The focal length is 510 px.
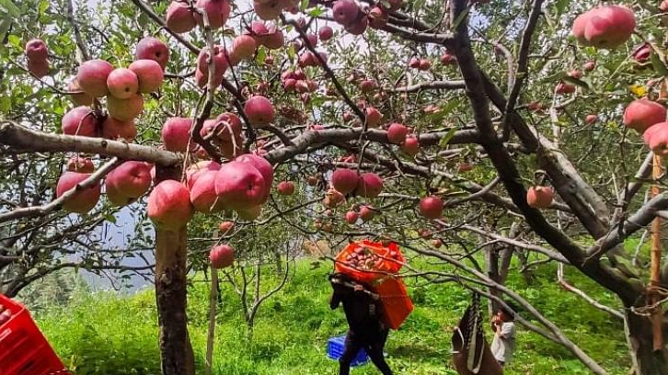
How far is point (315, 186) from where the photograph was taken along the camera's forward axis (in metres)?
4.07

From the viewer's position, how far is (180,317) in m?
1.74

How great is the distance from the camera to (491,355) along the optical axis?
4821 mm

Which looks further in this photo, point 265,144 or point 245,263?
point 245,263

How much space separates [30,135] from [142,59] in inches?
23.8

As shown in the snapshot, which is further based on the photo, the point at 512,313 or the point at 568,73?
the point at 512,313

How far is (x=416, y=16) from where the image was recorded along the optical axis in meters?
3.55

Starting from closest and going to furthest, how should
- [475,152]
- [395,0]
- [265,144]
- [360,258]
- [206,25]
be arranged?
[206,25] → [265,144] → [395,0] → [475,152] → [360,258]

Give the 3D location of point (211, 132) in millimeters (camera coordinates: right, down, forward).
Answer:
(-356, -158, 1409)

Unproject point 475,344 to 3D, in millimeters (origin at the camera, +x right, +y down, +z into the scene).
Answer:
(1161, 1316, 4611)

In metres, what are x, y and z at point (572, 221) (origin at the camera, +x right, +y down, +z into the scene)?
(1.93, 0.27, 4.50)

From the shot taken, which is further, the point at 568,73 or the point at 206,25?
the point at 568,73

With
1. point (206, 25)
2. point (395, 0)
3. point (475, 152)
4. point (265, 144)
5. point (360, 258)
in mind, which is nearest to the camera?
point (206, 25)

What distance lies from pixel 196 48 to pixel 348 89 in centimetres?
260

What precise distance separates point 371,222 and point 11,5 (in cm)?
460

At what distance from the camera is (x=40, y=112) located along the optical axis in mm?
3763

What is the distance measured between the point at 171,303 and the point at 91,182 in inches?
25.2

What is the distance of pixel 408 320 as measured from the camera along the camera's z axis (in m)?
8.69

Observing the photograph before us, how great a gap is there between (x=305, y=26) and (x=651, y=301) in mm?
1897

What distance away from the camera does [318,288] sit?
11284 mm

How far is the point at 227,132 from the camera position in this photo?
1.51 m

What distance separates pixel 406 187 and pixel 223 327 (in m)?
5.14

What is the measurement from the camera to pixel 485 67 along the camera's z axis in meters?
5.53
